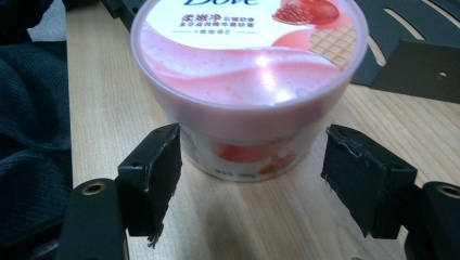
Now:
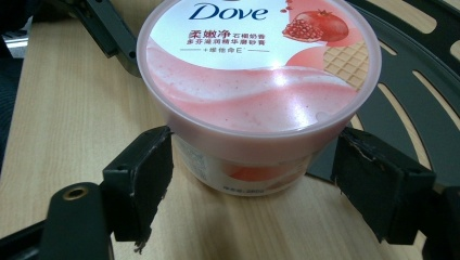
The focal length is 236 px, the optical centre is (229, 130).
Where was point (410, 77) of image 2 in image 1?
[413, 0]
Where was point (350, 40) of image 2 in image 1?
moved
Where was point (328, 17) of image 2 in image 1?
moved
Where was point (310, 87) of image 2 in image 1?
moved
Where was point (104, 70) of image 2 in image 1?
hidden
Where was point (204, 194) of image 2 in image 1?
hidden
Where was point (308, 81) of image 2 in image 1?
moved
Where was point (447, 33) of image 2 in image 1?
out of view
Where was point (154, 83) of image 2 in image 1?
moved
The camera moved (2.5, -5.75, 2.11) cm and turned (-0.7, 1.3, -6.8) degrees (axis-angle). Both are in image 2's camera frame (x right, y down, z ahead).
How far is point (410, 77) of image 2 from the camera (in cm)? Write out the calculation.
In image 1: (413, 0)
Lens distortion: small
With the camera's turn undone = (413, 0) rotated by (0.7, -1.3, 6.8) degrees = (420, 21)
Disparity in y = 21 - 77 = -56 px
Pixels from centre = 21 - 130 = -109 px
Depth = (focal length · move down - pixels from centre · move ahead) / disparity = (236 · (-5.75) - (-109) · 2.11) / (-56) = (-1357 - (-229.99)) / (-56) = -1127.01 / (-56) = 20.1 cm
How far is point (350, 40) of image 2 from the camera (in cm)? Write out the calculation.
In image 1: it moved, so can't triangulate
Depth by eye ≈ 8.1 cm
